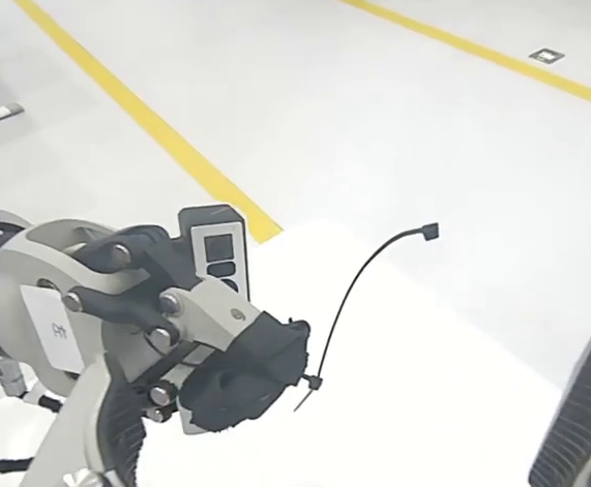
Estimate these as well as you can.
<question>Is the point at (38,159) in excess of 1.6 m from the lens? Reply YES or NO.</question>
<answer>YES</answer>
<question>Is the point at (33,116) in excess of 1 m from the lens? Reply YES or NO.</question>
<answer>YES</answer>
<question>Is the table at pixel (469,433) in excess of 0.18 m from the lens? Reply YES or NO.</question>
<answer>YES</answer>
<question>Is the point at (346,140) in excess of 2.7 m from the lens? Reply YES or NO.</question>
<answer>NO</answer>
<question>Is the point at (506,340) in excess of 0.6 m from the lens? Reply YES or NO.</question>
<answer>YES</answer>
